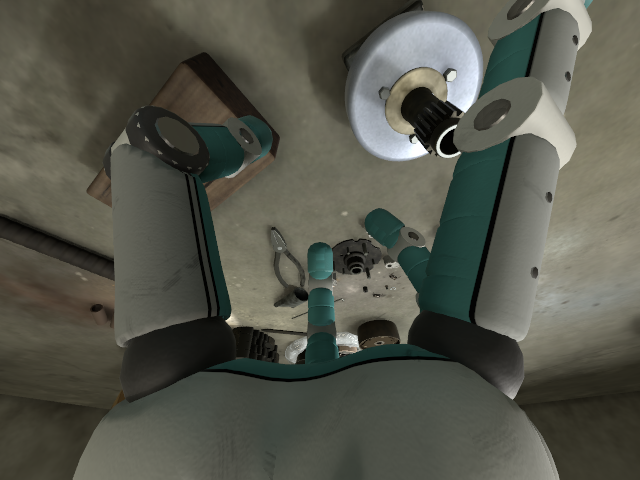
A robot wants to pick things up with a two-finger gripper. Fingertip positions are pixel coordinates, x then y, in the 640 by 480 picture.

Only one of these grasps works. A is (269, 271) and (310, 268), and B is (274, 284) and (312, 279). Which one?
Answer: A

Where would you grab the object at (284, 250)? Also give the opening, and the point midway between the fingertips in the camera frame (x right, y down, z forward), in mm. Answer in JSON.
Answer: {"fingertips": [[266, 263], [305, 258]], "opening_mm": 77, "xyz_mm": [-64, 39, 446]}

